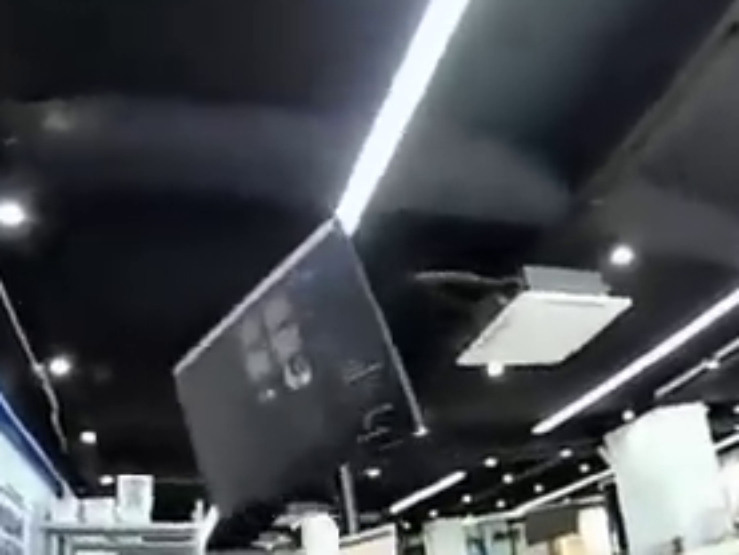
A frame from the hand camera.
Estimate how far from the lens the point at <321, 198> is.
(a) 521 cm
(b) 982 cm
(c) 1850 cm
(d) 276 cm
(d)
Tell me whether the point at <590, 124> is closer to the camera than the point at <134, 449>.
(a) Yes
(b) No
(a)
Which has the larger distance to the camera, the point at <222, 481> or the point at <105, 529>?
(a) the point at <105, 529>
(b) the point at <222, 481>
(a)
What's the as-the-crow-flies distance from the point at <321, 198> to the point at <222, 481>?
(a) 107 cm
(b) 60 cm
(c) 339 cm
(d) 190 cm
(d)
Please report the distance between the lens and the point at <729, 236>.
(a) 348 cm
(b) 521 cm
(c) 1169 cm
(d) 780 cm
(a)
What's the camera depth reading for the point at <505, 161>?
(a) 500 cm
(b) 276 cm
(b)
